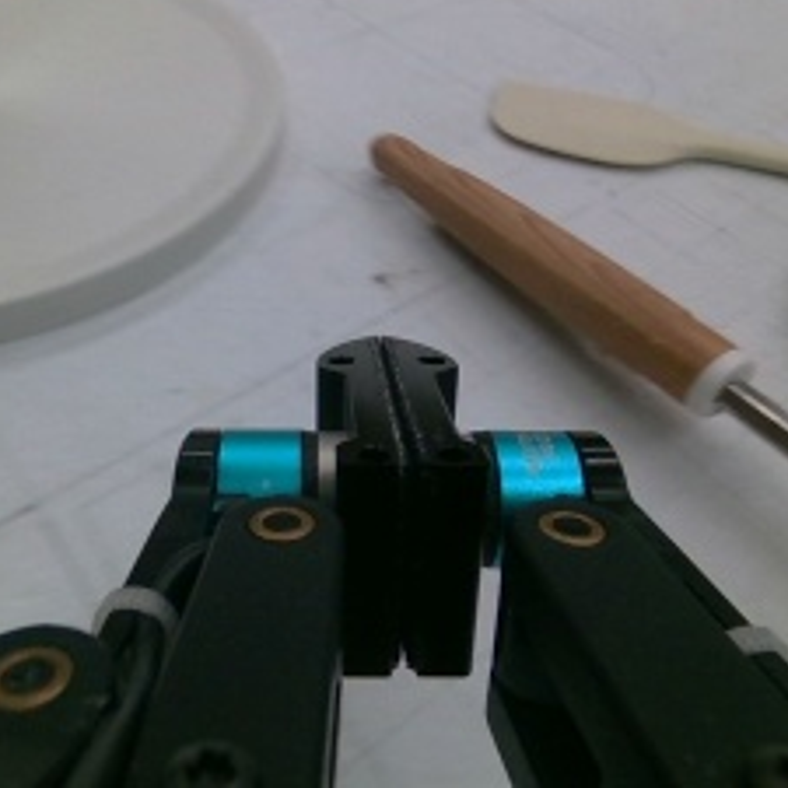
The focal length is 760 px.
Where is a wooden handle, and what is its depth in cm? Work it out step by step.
Position in the image: (600, 302)
Edge pixels: (534, 301), (574, 239)
Size in the image = sqrt((574 - 534)^2 + (301 - 239)^2) = 74 px
Actual size: about 1.8 cm
Depth = focal length * actual size / size in the image = 760 * 1.8 / 74 = 18.5 cm
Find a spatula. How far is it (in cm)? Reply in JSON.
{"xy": [600, 131], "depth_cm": 25.3}
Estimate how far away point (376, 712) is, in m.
0.13
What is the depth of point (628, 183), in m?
0.24
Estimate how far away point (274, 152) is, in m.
0.23
